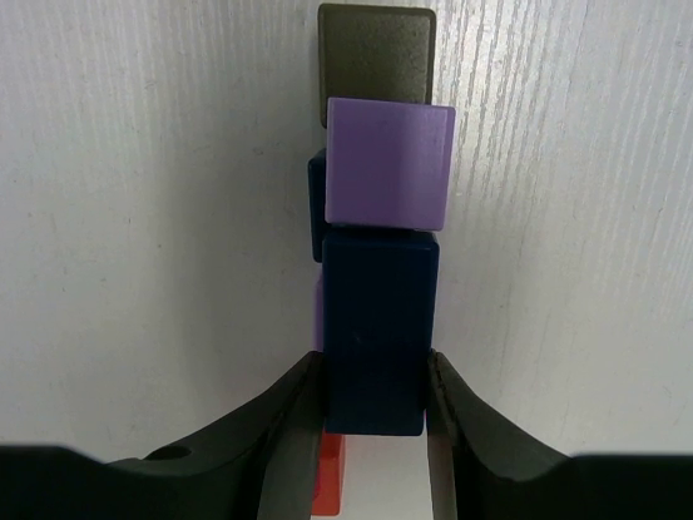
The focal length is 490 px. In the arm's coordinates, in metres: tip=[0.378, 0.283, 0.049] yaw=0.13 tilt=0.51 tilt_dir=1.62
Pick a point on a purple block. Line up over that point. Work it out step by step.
Purple block: pixel (390, 149)
Going straight down, the gripper lands at: (376, 362)
Offset right in the image ≈ 0.003 m
Offset up in the image ≈ 0.062 m
Image right, in the arm's axes = (cos(yaw), sin(yaw)) = (cos(0.13), sin(0.13)) = (0.992, 0.130)
Image up, in the arm's axes = (-sin(yaw), cos(yaw)) = (-0.130, 0.992)
Move = offset right × image right + offset up × image up = 0.003 × (0.992, 0.130) + 0.062 × (-0.130, 0.992) = (-0.005, 0.062) m
Goal = tip + move = (0.378, 0.283) + (-0.005, 0.062) = (0.373, 0.345) m
Length of the move = √((-0.005)² + 0.062²) = 0.062 m
Lined up to begin with (within 0.02 m)? 0.062 ≥ 0.02, so no
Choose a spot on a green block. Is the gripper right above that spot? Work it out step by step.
Green block: pixel (376, 49)
Going straight down, the gripper lands at: (376, 362)
Offset right in the image ≈ 0.000 m
Offset up in the image ≈ 0.086 m
Image right, in the arm's axes = (cos(yaw), sin(yaw)) = (cos(0.13), sin(0.13)) = (0.992, 0.130)
Image up, in the arm's axes = (-sin(yaw), cos(yaw)) = (-0.130, 0.992)
Move = offset right × image right + offset up × image up = 0.000 × (0.992, 0.130) + 0.086 × (-0.130, 0.992) = (-0.011, 0.085) m
Goal = tip + move = (0.378, 0.283) + (-0.011, 0.085) = (0.367, 0.368) m
Length of the move = √((-0.011)² + 0.085²) = 0.086 m
Lined up (within 0.02 m)? 0.086 ≥ 0.02, so no
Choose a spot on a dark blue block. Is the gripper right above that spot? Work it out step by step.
Dark blue block: pixel (379, 272)
Going straight down, the gripper lands at: (376, 362)
Offset right in the image ≈ 0.001 m
Offset up in the image ≈ 0.031 m
Image right, in the arm's axes = (cos(yaw), sin(yaw)) = (cos(0.13), sin(0.13)) = (0.992, 0.130)
Image up, in the arm's axes = (-sin(yaw), cos(yaw)) = (-0.130, 0.992)
Move = offset right × image right + offset up × image up = 0.001 × (0.992, 0.130) + 0.031 × (-0.130, 0.992) = (-0.003, 0.031) m
Goal = tip + move = (0.378, 0.283) + (-0.003, 0.031) = (0.375, 0.314) m
Length of the move = √((-0.003)² + 0.031²) = 0.031 m
Lined up (within 0.02 m)? 0.031 ≥ 0.02, so no
